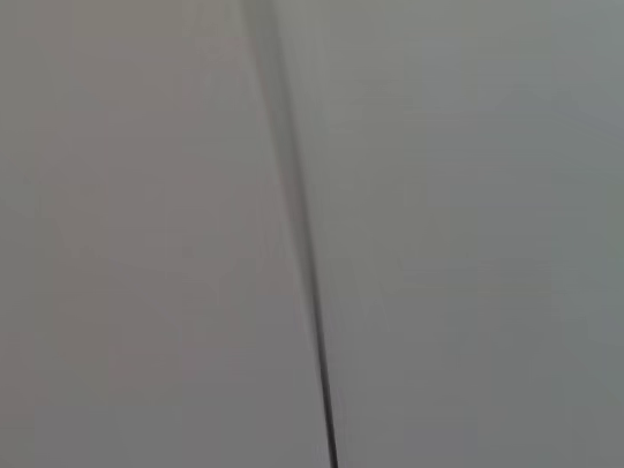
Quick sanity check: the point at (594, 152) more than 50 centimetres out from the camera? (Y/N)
N
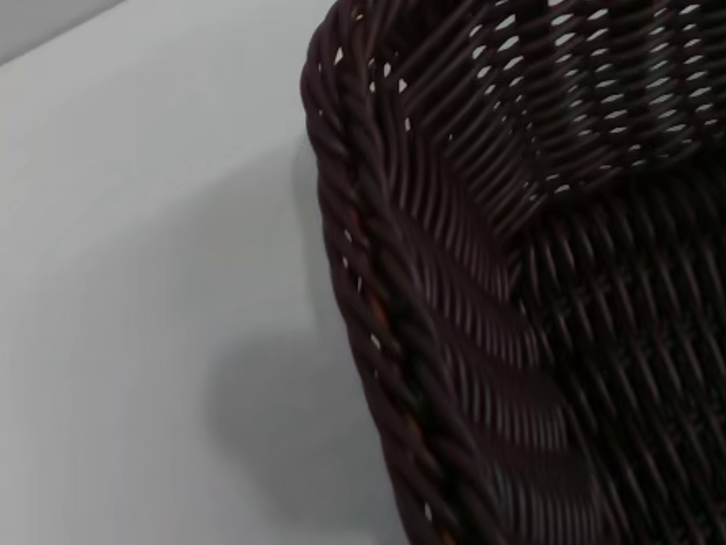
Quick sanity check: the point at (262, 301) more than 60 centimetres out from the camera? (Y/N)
N
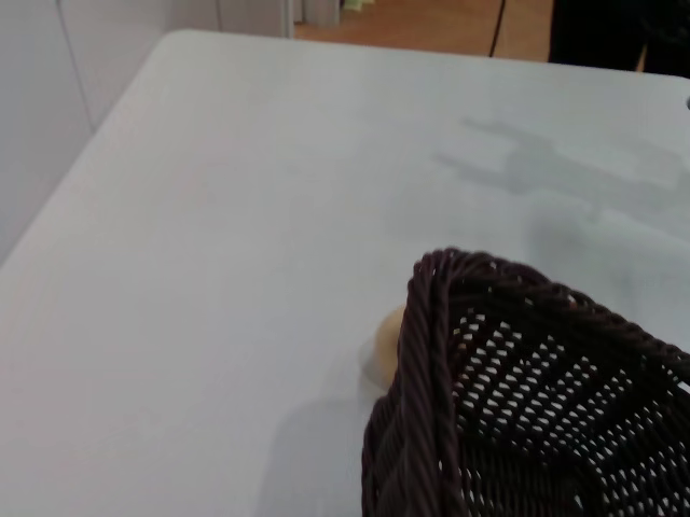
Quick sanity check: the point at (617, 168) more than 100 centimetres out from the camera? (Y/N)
N
